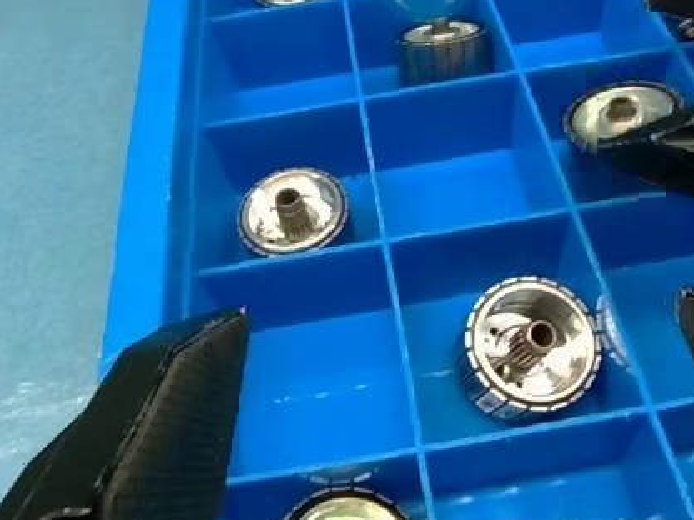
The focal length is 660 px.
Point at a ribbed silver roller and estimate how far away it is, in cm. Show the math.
Location: (529, 359)
Endpoints: (462, 348), (601, 348)
Apparent span = 601 - 462 = 139 px
True span ≈ 3.5 cm
Distance from the camera = focal length × true span / apparent span = 660 × 3.5 / 139 = 16.6 cm
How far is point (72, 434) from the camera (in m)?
0.068
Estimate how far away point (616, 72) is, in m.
0.212
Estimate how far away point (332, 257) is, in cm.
18.0
